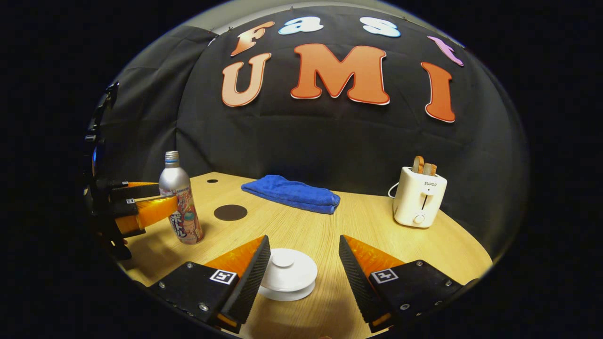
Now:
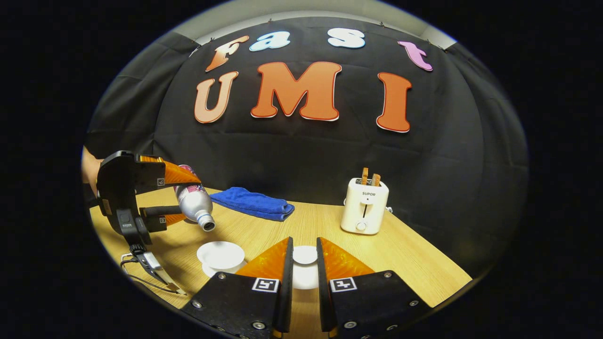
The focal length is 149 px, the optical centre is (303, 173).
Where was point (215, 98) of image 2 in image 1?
[246, 81]
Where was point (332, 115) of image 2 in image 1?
[382, 98]
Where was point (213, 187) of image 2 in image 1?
[246, 175]
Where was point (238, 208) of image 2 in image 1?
[279, 200]
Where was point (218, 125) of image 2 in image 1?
[252, 108]
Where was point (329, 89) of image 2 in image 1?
[377, 73]
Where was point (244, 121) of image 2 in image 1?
[282, 103]
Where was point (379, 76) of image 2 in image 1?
[422, 64]
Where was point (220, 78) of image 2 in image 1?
[250, 60]
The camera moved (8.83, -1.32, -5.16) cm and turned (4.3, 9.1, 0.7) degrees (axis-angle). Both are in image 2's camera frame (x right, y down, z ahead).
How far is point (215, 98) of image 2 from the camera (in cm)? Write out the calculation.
Same point in image 1: (246, 81)
Lens distortion: too large to triangulate
Estimated depth ≈ 54.0 cm
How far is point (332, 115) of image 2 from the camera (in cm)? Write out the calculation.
Same point in image 1: (382, 98)
Lens distortion: too large to triangulate
Estimated depth ≈ 49.2 cm
